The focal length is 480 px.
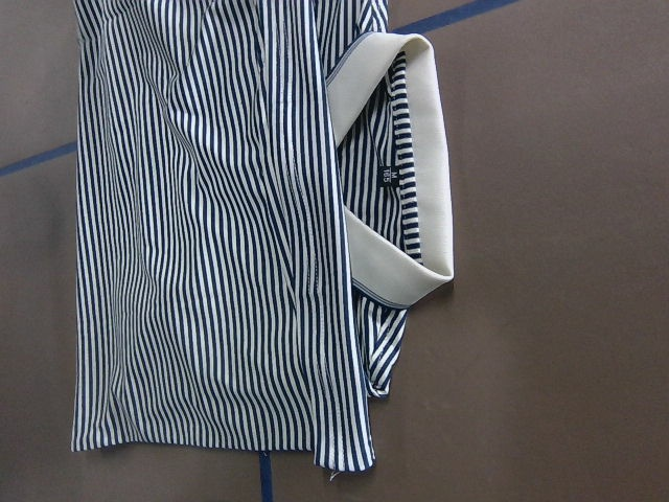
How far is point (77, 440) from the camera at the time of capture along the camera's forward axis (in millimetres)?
426

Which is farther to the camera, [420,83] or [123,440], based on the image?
[123,440]

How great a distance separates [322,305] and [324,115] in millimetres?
133

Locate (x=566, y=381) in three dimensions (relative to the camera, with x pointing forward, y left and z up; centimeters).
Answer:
(28.3, -13.5, -7.7)

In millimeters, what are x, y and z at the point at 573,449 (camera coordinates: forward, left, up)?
(279, -137, -115)

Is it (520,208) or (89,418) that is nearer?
(520,208)

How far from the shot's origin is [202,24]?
395 mm

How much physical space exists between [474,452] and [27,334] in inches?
16.75

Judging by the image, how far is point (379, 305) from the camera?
1.067ft

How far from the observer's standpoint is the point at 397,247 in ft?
1.06

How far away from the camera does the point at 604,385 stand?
27.4 cm

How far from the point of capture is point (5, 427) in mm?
477

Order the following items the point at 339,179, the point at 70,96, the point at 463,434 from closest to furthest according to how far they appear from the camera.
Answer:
1. the point at 463,434
2. the point at 339,179
3. the point at 70,96

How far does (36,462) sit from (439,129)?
47.3 centimetres

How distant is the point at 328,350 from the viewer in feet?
1.08

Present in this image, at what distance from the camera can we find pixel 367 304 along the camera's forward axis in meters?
0.33

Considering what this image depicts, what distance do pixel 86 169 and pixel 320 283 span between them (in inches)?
10.38

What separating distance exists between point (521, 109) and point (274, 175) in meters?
0.17

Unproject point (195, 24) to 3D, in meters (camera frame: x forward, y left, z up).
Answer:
(0.403, 0.117, 0.187)

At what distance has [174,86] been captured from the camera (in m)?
0.40

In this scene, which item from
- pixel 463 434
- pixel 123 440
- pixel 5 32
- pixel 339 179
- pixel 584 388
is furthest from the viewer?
pixel 5 32

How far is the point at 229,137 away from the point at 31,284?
26.2cm

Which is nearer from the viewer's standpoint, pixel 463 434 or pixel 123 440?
pixel 463 434
